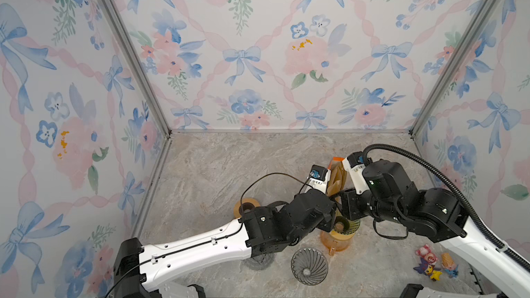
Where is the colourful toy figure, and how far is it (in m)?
(426, 266), 0.821 m
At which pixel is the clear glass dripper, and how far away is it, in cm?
(310, 267), 82.3 cm
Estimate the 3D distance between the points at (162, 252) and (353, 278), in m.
0.632
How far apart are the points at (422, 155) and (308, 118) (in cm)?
56.4
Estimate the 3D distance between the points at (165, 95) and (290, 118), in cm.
56.6
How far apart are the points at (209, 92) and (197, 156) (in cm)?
28.4
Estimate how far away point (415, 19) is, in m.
0.896
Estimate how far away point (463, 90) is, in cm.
97.2
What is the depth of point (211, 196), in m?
1.018
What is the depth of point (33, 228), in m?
0.569
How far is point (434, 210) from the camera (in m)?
0.426
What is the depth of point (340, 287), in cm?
81.0
